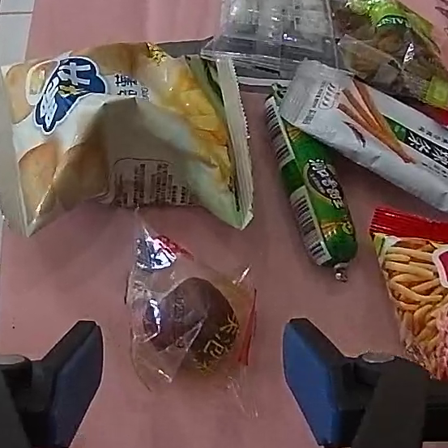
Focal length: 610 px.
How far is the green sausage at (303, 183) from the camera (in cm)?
25.8
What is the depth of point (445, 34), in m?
0.33
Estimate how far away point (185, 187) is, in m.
0.23
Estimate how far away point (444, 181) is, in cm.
25.1
